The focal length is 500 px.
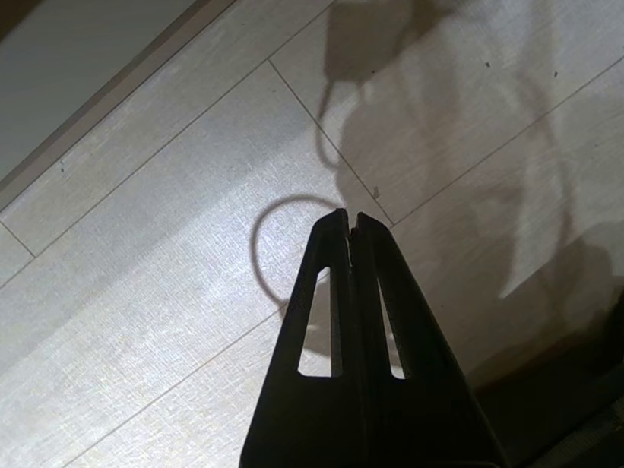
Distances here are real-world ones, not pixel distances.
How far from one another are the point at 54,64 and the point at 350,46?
0.246 metres

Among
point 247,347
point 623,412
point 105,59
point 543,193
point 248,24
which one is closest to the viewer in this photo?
point 623,412

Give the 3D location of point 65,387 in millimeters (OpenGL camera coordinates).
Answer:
(-271, -169, -535)

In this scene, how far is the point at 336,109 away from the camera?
1.515 ft

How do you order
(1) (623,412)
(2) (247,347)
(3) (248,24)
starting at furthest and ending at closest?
(2) (247,347), (3) (248,24), (1) (623,412)

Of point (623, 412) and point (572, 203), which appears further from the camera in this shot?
point (572, 203)

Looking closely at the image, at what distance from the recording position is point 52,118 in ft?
1.284

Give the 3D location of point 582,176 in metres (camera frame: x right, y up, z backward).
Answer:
(0.259, 0.055, -0.476)

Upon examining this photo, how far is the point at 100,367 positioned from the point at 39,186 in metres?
0.200

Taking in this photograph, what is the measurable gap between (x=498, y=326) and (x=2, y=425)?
0.560m

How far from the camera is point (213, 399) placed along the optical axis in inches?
21.13

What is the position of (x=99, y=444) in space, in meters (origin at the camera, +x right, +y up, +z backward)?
(-0.242, -0.240, -0.552)

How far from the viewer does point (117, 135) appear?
469 millimetres

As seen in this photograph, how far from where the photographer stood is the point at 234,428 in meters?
0.546

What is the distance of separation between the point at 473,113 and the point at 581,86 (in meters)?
0.099

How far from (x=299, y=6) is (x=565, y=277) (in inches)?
14.49

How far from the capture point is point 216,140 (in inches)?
18.46

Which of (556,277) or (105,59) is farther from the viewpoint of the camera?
(556,277)

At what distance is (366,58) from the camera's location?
0.451m

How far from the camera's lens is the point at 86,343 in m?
0.521

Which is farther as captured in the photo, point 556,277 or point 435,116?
point 556,277

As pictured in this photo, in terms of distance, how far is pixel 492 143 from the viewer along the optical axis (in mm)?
469

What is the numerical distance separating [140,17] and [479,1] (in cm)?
28.5
